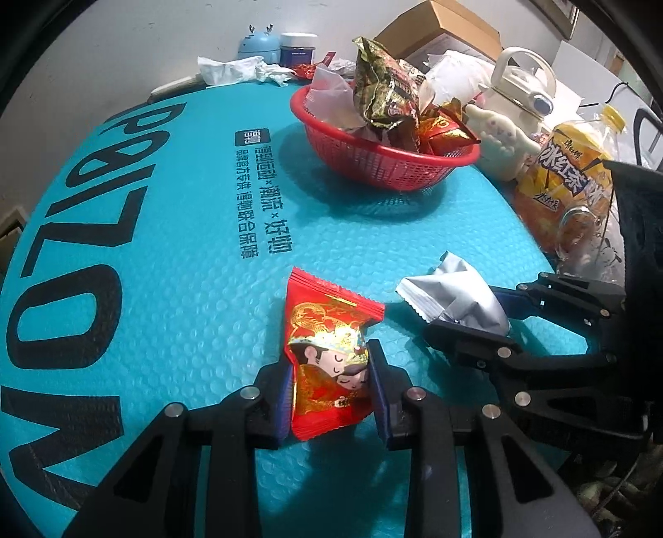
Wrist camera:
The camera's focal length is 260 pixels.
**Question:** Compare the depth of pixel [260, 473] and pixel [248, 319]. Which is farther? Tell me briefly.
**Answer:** Pixel [248, 319] is further away.

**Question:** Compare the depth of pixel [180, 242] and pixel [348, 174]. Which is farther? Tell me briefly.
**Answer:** Pixel [348, 174] is further away.

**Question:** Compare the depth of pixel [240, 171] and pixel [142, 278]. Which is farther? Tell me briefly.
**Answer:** Pixel [240, 171] is further away.

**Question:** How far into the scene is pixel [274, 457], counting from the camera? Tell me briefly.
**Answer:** Approximately 0.101 meters.

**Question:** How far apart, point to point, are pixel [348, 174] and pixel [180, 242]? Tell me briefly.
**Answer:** Just about 0.139 meters.

